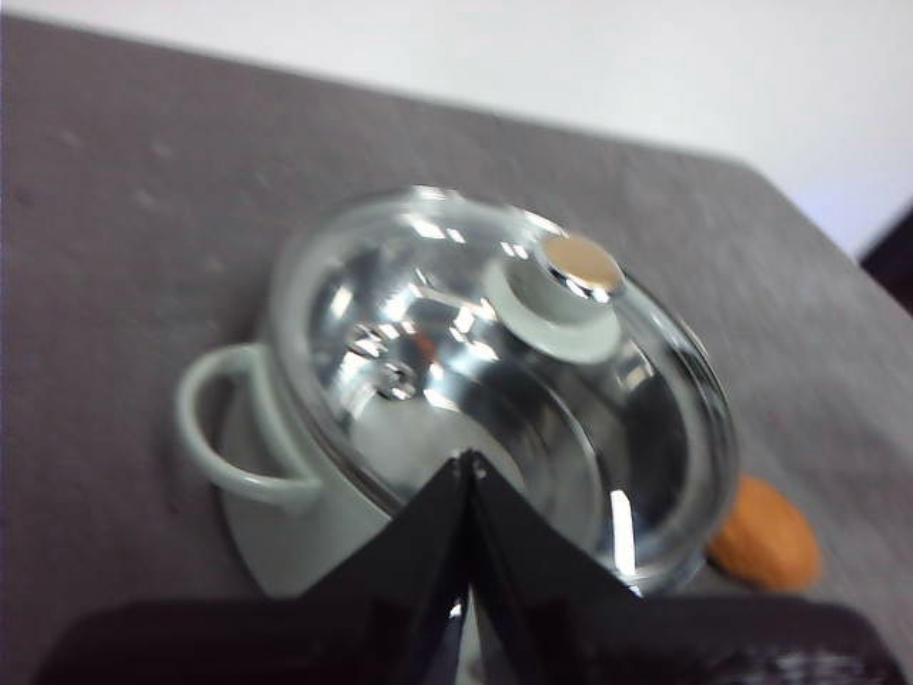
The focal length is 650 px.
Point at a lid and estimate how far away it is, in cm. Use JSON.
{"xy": [559, 341], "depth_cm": 27.7}
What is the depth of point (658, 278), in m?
0.71
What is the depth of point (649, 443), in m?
0.37
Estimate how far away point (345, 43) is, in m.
0.71
